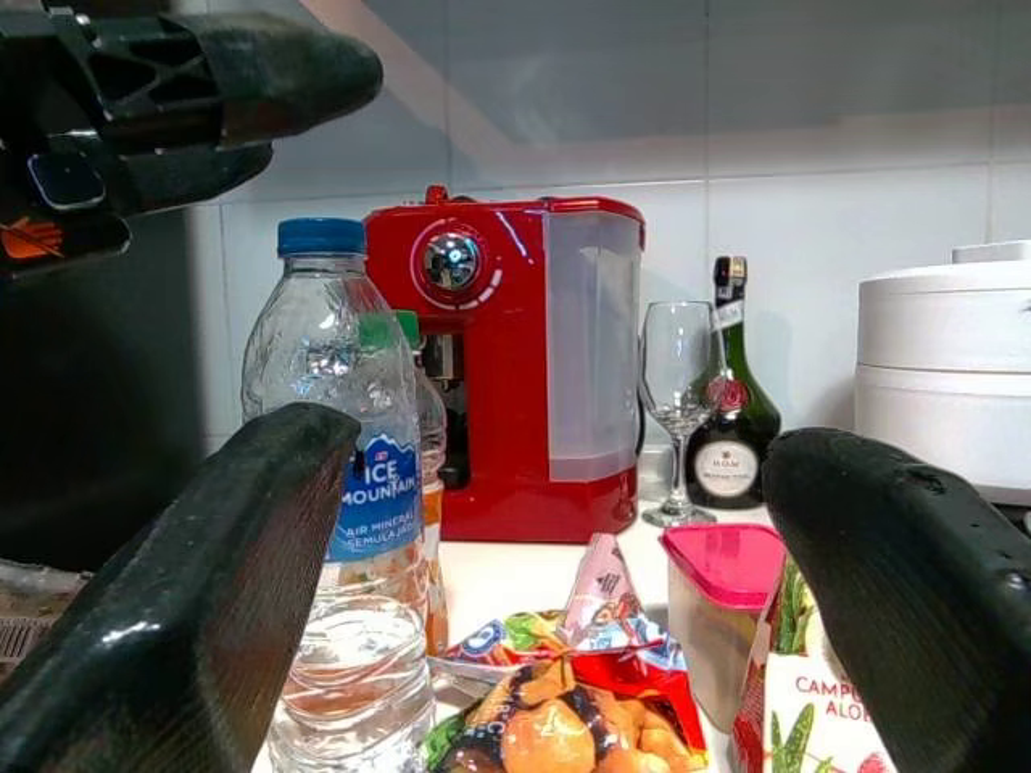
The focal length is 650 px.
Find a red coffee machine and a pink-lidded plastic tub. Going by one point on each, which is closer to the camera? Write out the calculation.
Red coffee machine: pixel (511, 371), depth: about 52.7 cm
Pink-lidded plastic tub: pixel (725, 606), depth: about 26.5 cm
Comparison: 26.5 < 52.7
Closer: pink-lidded plastic tub
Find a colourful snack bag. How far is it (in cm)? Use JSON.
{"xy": [563, 691], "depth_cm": 24.1}
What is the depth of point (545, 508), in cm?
52.9
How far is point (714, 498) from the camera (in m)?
0.60
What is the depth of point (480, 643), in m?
0.29
